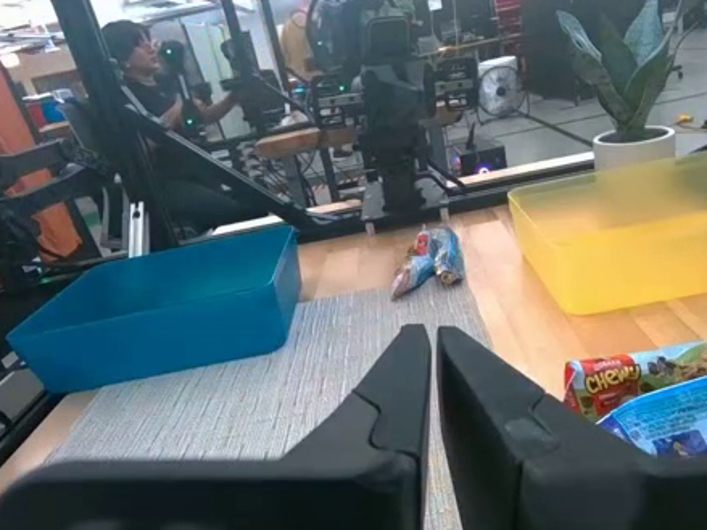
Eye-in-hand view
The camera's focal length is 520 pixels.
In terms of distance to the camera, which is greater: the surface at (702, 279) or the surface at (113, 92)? surface at (113, 92)
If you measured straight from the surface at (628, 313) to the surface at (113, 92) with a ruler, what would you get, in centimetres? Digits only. 67.2
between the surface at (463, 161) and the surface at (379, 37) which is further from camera surface at (463, 161)
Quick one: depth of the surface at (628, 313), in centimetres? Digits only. 40.5
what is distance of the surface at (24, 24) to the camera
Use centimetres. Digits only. 368.5
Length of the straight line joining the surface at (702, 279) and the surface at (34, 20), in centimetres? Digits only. 445.7
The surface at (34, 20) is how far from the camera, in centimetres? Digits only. 369.0
